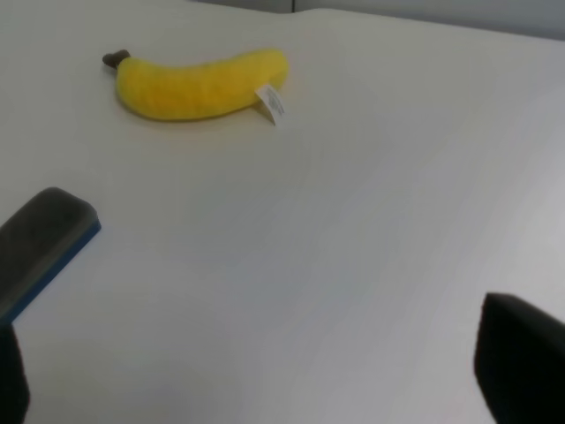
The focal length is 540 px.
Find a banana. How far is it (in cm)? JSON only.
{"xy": [198, 85], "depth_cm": 46.9}
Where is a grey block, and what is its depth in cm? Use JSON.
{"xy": [40, 247], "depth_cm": 39.5}
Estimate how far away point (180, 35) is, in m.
0.57
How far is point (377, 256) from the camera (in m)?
0.42
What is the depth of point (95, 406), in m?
0.35
